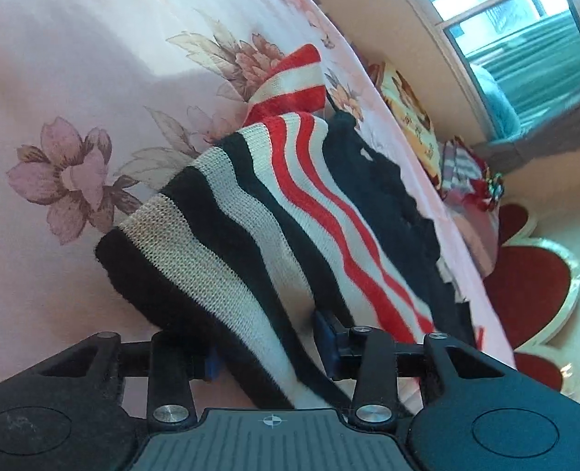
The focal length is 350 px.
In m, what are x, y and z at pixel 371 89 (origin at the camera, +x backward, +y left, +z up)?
(-0.421, -0.108, 0.191)

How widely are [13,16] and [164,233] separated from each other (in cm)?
14.1

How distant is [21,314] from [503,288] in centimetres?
183.3

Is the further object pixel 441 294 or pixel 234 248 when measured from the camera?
pixel 441 294

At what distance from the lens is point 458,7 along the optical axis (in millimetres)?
1453

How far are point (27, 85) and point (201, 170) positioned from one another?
0.090 metres

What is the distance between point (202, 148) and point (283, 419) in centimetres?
15.0

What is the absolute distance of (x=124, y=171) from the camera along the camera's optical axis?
137mm

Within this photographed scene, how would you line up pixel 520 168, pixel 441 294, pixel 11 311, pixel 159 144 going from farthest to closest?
pixel 520 168
pixel 441 294
pixel 159 144
pixel 11 311

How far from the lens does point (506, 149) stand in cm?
165.0

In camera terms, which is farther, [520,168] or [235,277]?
[520,168]

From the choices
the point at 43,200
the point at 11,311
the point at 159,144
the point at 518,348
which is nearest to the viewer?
the point at 11,311

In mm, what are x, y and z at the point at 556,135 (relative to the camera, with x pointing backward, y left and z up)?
(-1462, -1511, 553)

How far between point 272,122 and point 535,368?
59.08 inches

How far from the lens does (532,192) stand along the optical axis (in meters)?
1.784

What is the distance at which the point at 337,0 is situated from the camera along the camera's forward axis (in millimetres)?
1463

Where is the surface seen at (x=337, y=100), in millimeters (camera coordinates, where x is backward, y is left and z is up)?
(-342, -51, 141)

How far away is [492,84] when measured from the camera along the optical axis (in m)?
1.900

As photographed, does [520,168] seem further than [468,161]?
Yes

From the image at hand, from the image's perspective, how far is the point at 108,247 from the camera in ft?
0.305

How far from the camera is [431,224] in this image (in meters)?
0.405

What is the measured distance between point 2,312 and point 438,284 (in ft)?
1.240

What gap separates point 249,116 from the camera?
197 mm
